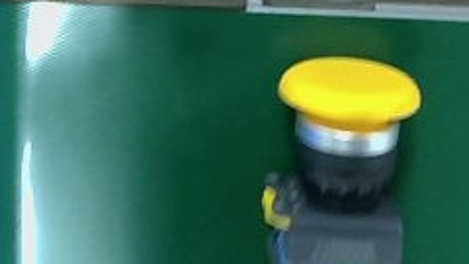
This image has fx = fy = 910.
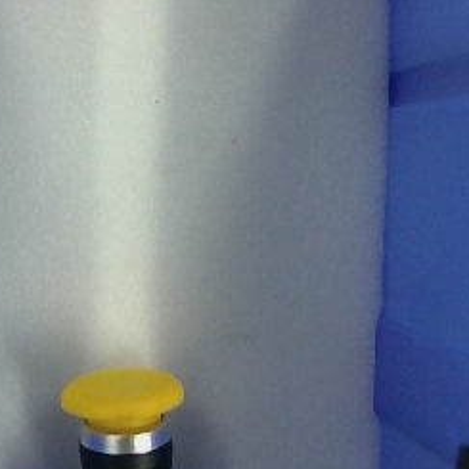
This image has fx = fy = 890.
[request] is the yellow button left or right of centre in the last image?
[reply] Left.
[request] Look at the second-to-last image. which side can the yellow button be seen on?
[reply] Right.
